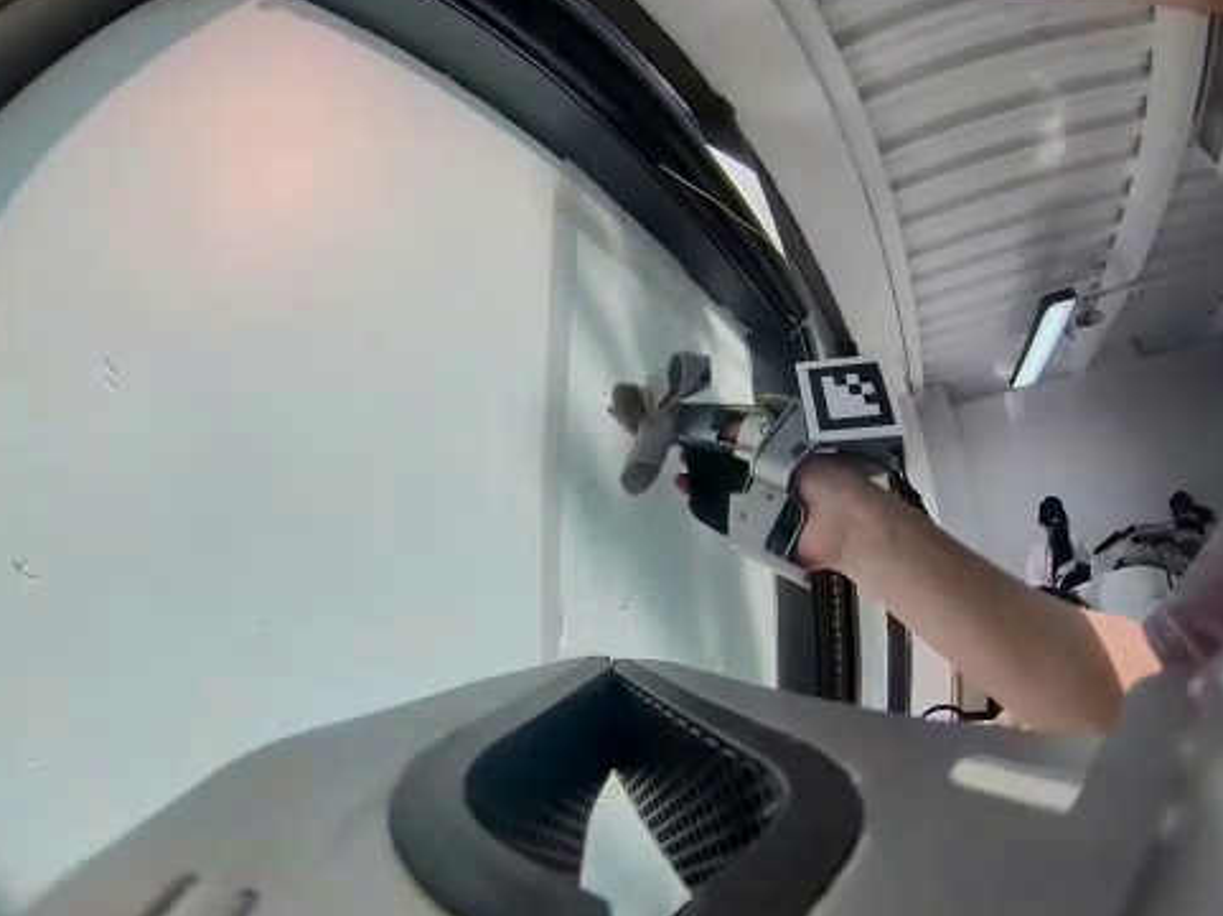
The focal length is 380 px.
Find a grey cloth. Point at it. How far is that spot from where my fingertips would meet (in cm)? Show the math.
Where the fingertips would meet: pixel (625, 646), depth ≈ 11.0 cm
Grey cloth: pixel (644, 408), depth ≈ 29.8 cm
Forward = object depth - fingertip depth = 29.8 - 11.0 = 18.8 cm
Right of the fingertips ≈ 2.8 cm
Down from the fingertips ≈ -10.2 cm
Distance = √(forward² + right² + down²) = √(18.8² + 2.8² + (-10.2)²) = 21.6 cm
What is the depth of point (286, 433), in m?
0.14
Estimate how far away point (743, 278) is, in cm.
46.3
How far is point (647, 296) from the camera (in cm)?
38.9
